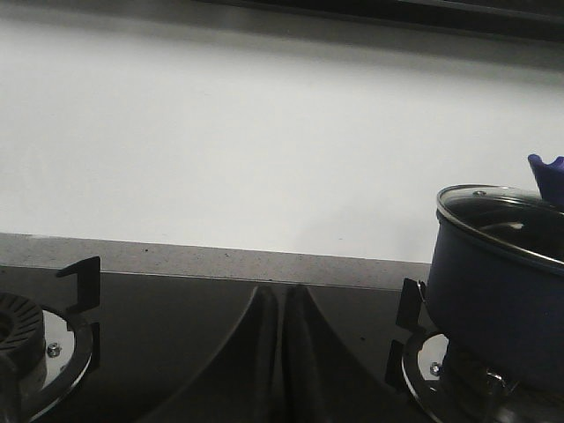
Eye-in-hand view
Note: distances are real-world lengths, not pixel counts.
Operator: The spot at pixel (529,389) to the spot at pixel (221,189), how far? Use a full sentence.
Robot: The direct distance between the spot at pixel (529,389) and the spot at pixel (221,189) works out to 38.8 cm.
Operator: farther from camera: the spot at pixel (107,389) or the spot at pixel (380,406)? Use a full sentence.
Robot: Between the spot at pixel (107,389) and the spot at pixel (380,406), the more distant from the lens is the spot at pixel (107,389).
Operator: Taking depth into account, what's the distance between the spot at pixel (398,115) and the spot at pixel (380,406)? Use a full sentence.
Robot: In the real scene, the spot at pixel (398,115) and the spot at pixel (380,406) are separated by 52.0 cm, point to point.
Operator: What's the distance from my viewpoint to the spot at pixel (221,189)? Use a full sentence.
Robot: The z-distance from the camera to the spot at pixel (221,189) is 56.3 cm.
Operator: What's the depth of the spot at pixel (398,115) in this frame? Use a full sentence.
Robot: Along the camera's viewing axis, the spot at pixel (398,115) is 55.0 cm out.
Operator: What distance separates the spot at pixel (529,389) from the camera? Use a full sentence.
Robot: From where the picture was taken, the spot at pixel (529,389) is about 30.1 cm away.
